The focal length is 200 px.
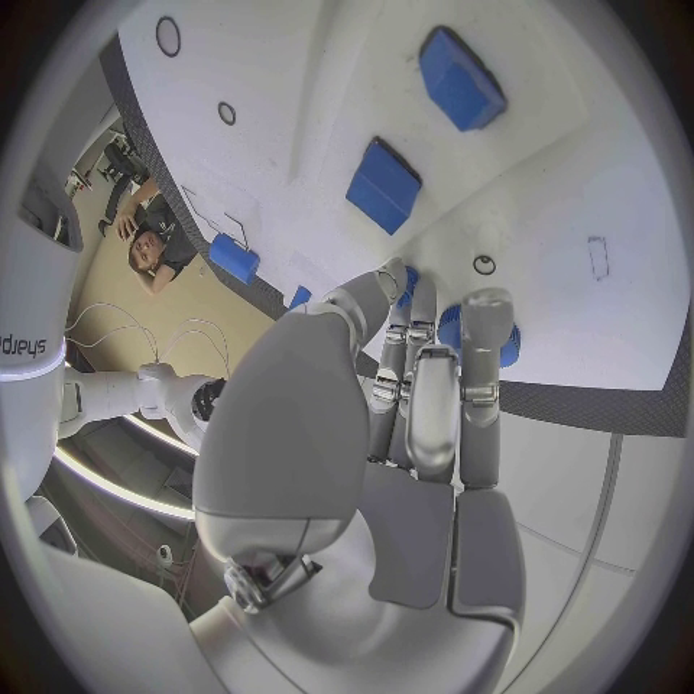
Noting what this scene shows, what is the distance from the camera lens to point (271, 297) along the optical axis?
373 mm

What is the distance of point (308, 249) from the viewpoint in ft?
0.48

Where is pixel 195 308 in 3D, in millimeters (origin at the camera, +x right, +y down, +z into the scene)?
(-1436, -302, 1484)

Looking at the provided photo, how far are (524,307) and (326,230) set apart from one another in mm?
123

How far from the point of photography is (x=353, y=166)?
0.07 meters

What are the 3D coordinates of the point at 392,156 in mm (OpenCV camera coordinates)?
(15, -55, 57)

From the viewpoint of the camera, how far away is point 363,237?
105 mm

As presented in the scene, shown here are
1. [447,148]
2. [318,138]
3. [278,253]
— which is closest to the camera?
[447,148]

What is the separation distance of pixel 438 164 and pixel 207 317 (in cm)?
205.3

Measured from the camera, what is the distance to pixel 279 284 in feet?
0.86

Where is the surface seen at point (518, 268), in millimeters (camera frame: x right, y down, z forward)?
(76, -30, 68)

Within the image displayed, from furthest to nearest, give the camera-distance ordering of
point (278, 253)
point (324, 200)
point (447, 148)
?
point (278, 253)
point (324, 200)
point (447, 148)

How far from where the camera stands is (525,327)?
0.09 meters

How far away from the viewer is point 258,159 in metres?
0.08

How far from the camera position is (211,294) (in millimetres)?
1547

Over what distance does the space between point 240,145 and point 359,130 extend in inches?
2.87

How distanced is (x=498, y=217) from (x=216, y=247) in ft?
0.84

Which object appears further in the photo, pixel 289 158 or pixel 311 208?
pixel 311 208

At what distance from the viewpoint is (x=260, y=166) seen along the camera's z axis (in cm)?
8.8

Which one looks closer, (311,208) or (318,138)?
(318,138)

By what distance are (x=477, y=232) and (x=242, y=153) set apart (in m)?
0.13

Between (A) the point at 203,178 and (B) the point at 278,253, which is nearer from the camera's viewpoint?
(A) the point at 203,178

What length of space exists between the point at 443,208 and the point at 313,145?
0.06m
